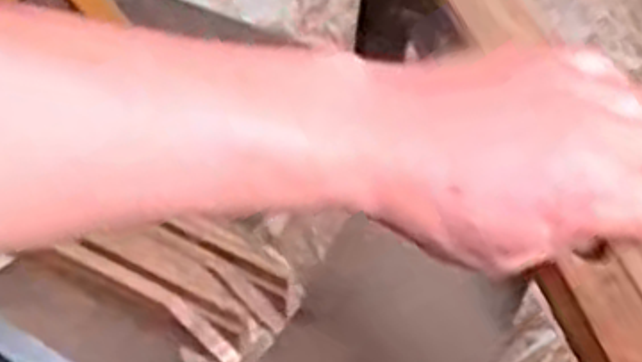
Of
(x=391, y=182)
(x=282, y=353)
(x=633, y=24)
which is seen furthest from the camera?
(x=633, y=24)

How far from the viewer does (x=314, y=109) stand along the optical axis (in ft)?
1.341

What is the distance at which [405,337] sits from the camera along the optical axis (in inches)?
24.50

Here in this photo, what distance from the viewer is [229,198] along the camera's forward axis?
1.333 ft

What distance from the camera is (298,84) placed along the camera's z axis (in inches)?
16.04

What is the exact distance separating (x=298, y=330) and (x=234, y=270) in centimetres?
4.5

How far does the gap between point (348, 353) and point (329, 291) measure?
34 millimetres

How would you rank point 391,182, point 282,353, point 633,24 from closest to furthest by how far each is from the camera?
point 391,182 → point 282,353 → point 633,24

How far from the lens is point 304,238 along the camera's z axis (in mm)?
792

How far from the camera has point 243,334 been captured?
0.616 meters

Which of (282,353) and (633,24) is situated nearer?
(282,353)

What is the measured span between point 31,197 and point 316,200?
95 millimetres

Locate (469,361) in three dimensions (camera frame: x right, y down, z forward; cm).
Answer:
(7.5, 9.0, 61.4)

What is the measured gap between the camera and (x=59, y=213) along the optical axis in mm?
383

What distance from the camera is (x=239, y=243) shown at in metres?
0.624

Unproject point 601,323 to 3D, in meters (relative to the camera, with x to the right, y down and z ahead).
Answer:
(0.133, 0.068, 0.576)

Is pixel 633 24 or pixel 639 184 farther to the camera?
pixel 633 24

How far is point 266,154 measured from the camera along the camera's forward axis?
0.404 metres

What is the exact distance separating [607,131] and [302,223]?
372 mm

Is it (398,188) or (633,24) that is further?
(633,24)

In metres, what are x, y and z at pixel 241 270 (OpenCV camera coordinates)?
(-0.040, 0.045, 0.620)

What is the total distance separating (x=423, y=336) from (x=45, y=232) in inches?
11.06

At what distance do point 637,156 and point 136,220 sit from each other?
184 millimetres
